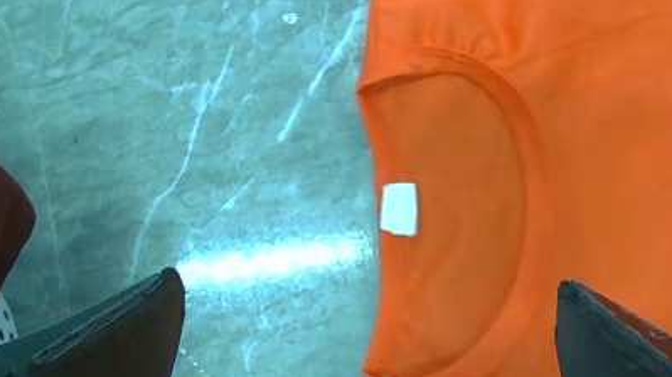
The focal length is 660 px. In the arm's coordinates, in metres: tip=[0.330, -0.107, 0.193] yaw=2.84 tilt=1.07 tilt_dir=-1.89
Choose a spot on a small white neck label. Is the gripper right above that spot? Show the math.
Small white neck label: at (398, 194)
Spot straight below the gripper: (374, 318)
Gap right in the picture: about 0.011 m
Gap up in the picture: about 0.061 m
Picture right, in the arm's axes = (cos(yaw), sin(yaw)) = (cos(2.84), sin(2.84)) = (-0.955, 0.297)
Picture up, in the arm's axes = (-sin(yaw), cos(yaw)) = (-0.297, -0.955)
Move = gap right * picture right + gap up * picture up = 0.011 * (-0.955, 0.297) + 0.061 * (-0.297, -0.955) = (-0.029, -0.055) m
Goal = tip + move = (0.330, -0.107) + (-0.029, -0.055) = (0.301, -0.162) m
Distance to move = sqrt((-0.029)^2 + (-0.055)^2) = 0.062 m
Lined up (within 0.02 m)? 0.062 >= 0.02, so no
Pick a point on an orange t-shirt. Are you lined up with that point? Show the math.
Orange t-shirt: at (649, 76)
Spot straight below the gripper: (374, 318)
Gap right in the picture: about 0.141 m
Gap up in the picture: about 0.125 m
Picture right, in the arm's axes = (cos(yaw), sin(yaw)) = (cos(2.84), sin(2.84)) = (-0.955, 0.297)
Picture up, in the arm's axes = (-sin(yaw), cos(yaw)) = (-0.297, -0.955)
Move = gap right * picture right + gap up * picture up = 0.141 * (-0.955, 0.297) + 0.125 * (-0.297, -0.955) = (-0.172, -0.077) m
Goal = tip + move = (0.330, -0.107) + (-0.172, -0.077) = (0.158, -0.184) m
Distance to move = sqrt((-0.172)^2 + (-0.077)^2) = 0.188 m
Lined up (within 0.02 m)? 0.188 >= 0.02, so no
